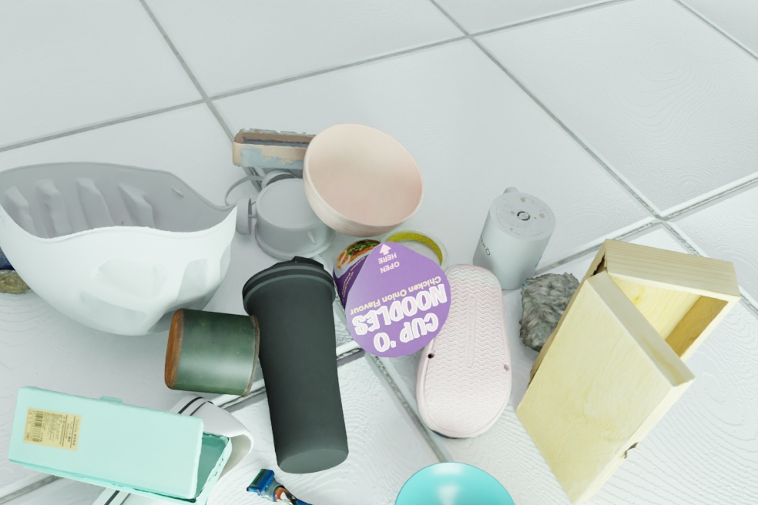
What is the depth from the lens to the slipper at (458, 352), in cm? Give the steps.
Opposite edges: (477, 266), (457, 438)
True size parallel to the image plane ≈ 20.1 cm
Size in the image = √((477 - 457)² + (438 - 266)²) = 173 px
Focal length ≈ 710 px
Depth = focal length · true size / size in the image = 710 · 20.1 / 173 = 82.5 cm
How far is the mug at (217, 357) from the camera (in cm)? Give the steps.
Opposite edges: (166, 351), (258, 351)
True size parallel to the image plane ≈ 9.6 cm
Size in the image = 258 - 166 = 92 px
Depth = focal length · true size / size in the image = 710 · 9.6 / 92 = 74.1 cm
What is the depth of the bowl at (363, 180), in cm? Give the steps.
Opposite edges: (303, 180), (422, 180)
True size parallel to the image plane ≈ 14.7 cm
Size in the image = 422 - 303 = 119 px
Depth = focal length · true size / size in the image = 710 · 14.7 / 119 = 87.7 cm
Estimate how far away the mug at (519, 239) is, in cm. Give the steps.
Opposite edges: (543, 201), (502, 289)
True size parallel to the image plane ≈ 12.7 cm
Size in the image = √((543 - 502)² + (289 - 201)²) = 97 px
Depth = focal length · true size / size in the image = 710 · 12.7 / 97 = 93.0 cm
